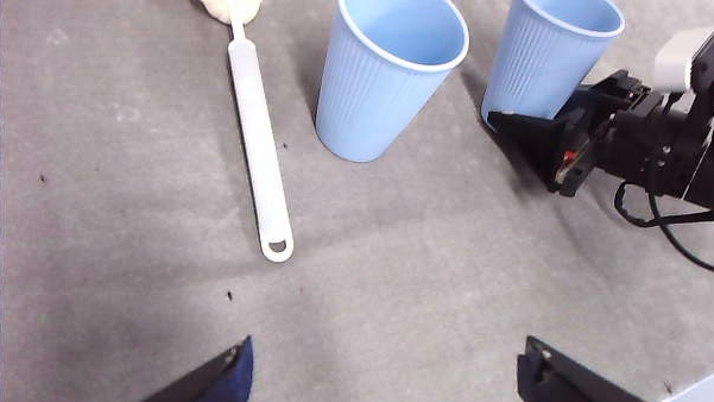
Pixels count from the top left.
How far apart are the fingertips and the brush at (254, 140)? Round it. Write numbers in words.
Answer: Twenty-five centimetres.
